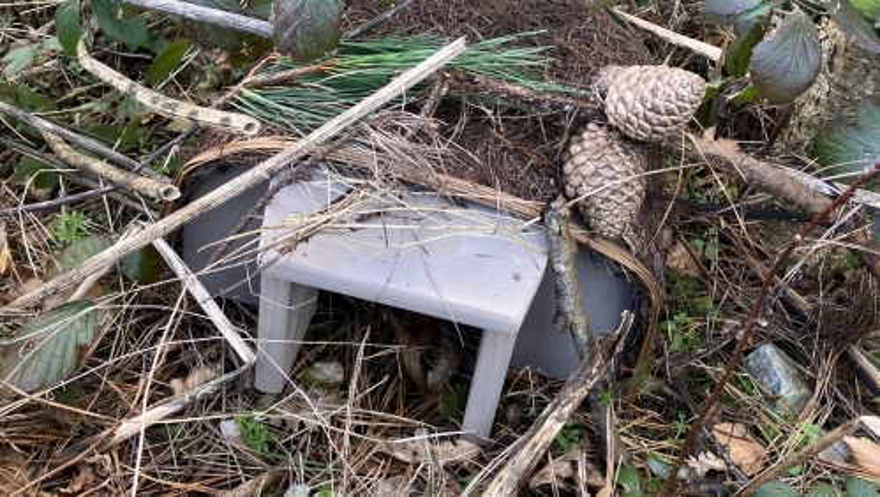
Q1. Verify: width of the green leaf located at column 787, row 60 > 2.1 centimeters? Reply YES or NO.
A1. YES.

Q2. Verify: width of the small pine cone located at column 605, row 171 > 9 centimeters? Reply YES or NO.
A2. NO.

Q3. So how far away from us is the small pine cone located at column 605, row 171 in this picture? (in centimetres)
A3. I'd say 94.5 centimeters.

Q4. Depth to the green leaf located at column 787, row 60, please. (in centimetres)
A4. I'd estimate 92.0 centimeters.

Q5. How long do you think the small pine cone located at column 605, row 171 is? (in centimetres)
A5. Probably 9.0 centimeters.

